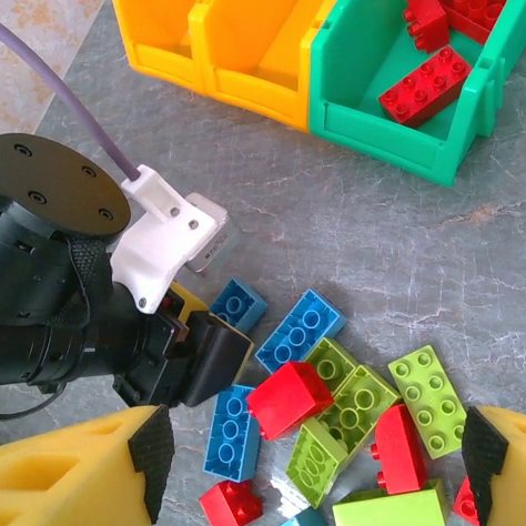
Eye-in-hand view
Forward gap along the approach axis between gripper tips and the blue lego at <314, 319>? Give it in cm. Around 19.6 centimetres
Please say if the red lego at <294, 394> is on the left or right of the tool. Left
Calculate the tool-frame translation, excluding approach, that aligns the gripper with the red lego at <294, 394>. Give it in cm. 1.3 centimetres to the left, 11.4 centimetres down
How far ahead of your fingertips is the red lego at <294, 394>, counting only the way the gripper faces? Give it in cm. Around 13.3 centimetres
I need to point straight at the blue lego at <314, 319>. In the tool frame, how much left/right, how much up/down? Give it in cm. 0.1 centimetres to the left, 10.2 centimetres down
